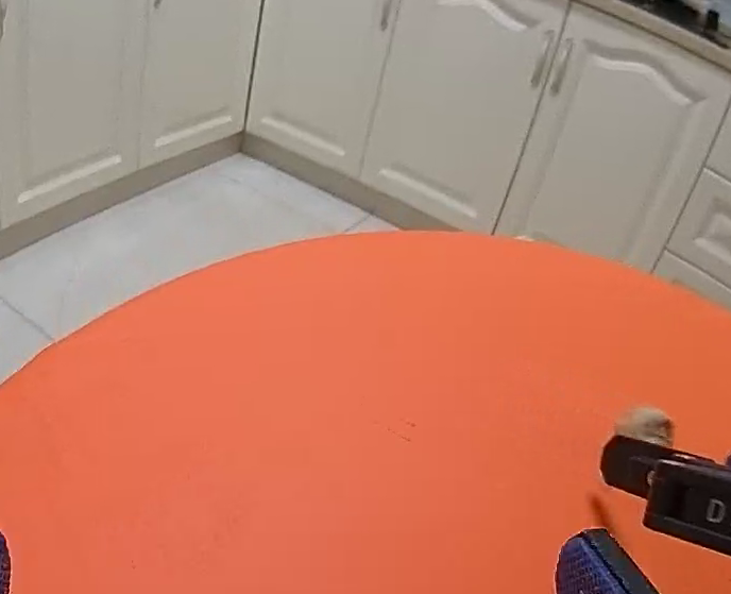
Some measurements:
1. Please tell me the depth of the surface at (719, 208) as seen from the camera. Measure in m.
about 1.387 m
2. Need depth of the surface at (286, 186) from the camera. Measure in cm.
about 189.3 cm
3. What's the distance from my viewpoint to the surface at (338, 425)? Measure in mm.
about 292 mm
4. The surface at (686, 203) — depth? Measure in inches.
about 56.0 in
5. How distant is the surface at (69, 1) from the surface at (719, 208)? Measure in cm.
about 148.4 cm
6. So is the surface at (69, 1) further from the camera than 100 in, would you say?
nope
